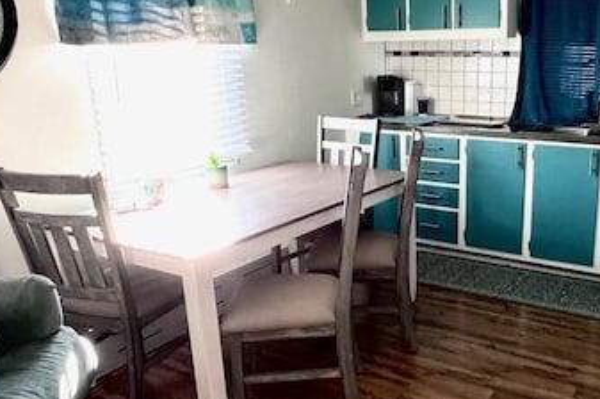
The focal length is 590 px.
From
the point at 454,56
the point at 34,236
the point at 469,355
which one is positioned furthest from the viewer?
the point at 454,56

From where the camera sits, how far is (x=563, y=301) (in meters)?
3.14

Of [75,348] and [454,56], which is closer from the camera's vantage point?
[75,348]

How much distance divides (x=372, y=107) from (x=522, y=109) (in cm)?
117

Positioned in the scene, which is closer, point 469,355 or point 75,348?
point 75,348

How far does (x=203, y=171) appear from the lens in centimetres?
327

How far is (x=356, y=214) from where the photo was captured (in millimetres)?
2150

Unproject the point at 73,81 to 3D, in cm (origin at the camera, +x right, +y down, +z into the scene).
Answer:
(-94, -51, 274)

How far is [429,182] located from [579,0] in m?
1.52

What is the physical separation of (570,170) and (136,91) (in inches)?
95.6

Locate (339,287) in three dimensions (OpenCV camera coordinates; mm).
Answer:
(162, 347, 2317)

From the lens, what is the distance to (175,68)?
312cm

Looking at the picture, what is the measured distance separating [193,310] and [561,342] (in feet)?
5.87

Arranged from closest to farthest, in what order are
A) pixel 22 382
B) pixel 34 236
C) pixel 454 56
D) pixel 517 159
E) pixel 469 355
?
pixel 22 382 → pixel 34 236 → pixel 469 355 → pixel 517 159 → pixel 454 56

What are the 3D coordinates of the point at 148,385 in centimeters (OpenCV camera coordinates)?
(-65, 83, 278)

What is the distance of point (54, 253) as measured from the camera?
2333 mm

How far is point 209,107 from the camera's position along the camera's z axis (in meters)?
3.28

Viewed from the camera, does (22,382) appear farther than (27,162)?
No

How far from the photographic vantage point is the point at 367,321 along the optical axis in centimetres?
320

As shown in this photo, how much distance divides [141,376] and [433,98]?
116 inches

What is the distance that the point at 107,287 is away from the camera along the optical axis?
7.56ft

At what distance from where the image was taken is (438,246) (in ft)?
13.4

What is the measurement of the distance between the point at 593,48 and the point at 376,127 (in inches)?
64.7
